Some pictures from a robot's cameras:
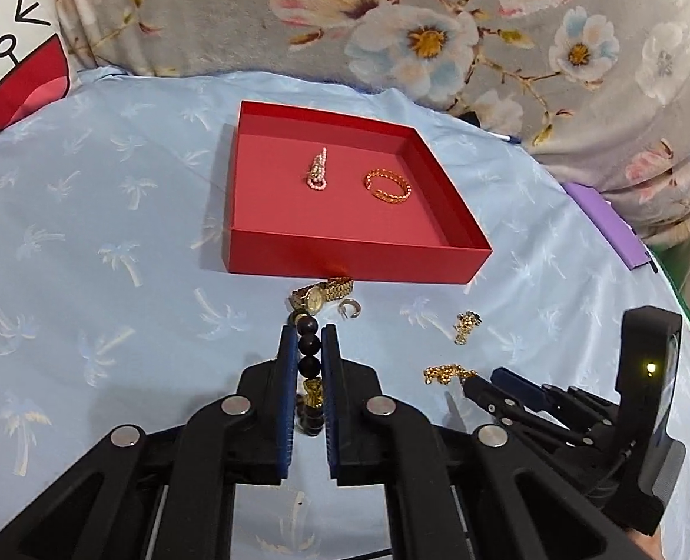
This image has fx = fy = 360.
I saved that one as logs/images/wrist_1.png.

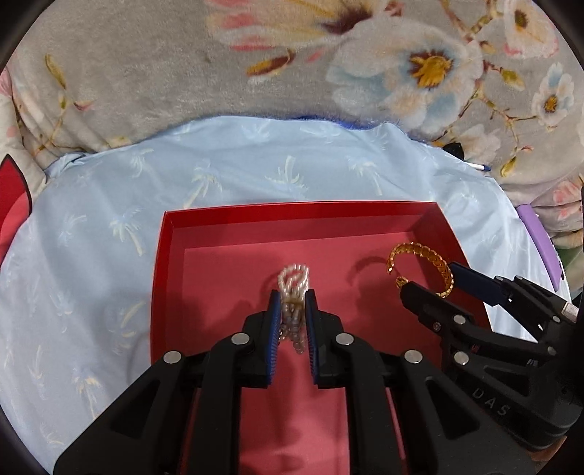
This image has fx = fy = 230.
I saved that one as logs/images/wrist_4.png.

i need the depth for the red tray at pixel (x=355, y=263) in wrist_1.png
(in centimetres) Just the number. 30.3
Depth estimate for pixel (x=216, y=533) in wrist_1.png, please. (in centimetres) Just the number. 4.3
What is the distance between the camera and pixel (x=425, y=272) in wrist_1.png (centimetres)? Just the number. 33.1
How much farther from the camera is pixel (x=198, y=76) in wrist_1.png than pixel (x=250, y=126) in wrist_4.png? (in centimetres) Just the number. 22.9
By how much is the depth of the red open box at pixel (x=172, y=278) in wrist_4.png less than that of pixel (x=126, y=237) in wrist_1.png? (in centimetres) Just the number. 13.1
